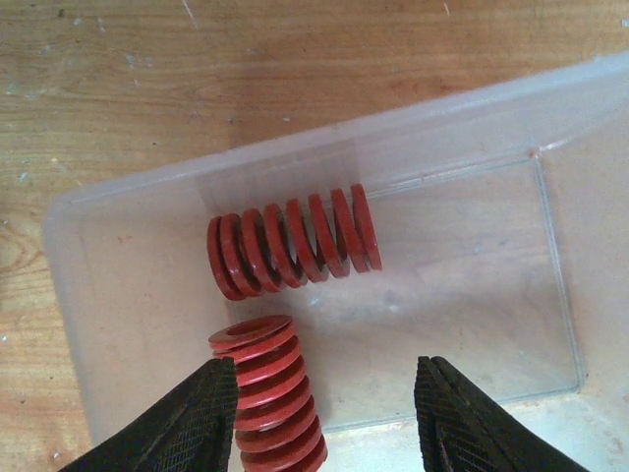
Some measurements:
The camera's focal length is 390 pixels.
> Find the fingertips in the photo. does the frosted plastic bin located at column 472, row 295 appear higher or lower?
higher
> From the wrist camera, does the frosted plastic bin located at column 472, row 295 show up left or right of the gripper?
right
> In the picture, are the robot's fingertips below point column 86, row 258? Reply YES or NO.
YES
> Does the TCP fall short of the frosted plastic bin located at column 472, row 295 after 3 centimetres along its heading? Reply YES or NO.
YES
